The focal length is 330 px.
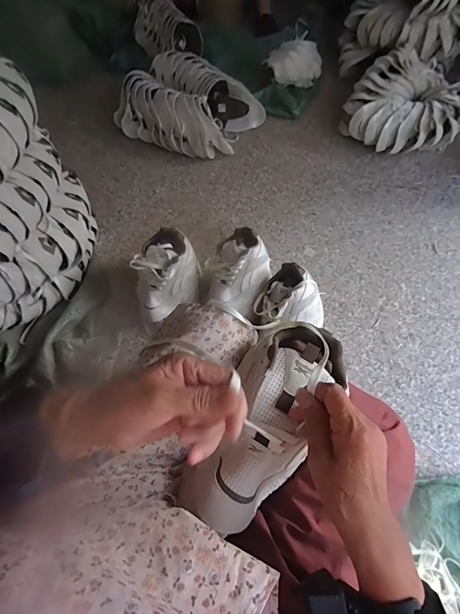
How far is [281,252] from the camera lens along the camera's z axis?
40.07 inches

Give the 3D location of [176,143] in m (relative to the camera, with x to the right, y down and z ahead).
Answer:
(-0.189, -0.574, 1.174)

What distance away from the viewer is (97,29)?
1.345m

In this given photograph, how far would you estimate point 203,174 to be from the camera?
116.7 cm

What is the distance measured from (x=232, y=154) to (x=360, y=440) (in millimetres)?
1143

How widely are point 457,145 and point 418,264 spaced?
0.618 meters

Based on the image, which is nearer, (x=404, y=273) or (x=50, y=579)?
(x=50, y=579)

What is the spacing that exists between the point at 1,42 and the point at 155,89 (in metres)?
0.487

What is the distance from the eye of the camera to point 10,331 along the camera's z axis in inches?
33.40

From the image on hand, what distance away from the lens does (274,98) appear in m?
1.337

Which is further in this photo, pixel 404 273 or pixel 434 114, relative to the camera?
pixel 434 114

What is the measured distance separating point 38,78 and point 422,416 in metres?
1.633

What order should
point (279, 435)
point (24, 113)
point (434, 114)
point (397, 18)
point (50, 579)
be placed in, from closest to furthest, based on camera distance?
point (50, 579), point (279, 435), point (24, 113), point (434, 114), point (397, 18)

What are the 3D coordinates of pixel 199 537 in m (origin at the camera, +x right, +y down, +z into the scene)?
(-0.025, 0.189, 0.275)

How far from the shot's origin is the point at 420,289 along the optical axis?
3.204ft

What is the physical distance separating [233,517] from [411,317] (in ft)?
2.664

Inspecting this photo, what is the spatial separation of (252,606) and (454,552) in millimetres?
665

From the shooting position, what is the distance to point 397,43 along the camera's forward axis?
131.1cm

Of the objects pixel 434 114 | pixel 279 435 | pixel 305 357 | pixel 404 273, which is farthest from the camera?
pixel 434 114

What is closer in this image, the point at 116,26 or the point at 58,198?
the point at 58,198

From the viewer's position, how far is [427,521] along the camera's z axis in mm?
663

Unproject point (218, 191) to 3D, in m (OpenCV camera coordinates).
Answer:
(-0.038, -0.388, 1.128)

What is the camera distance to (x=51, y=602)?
0.669ft
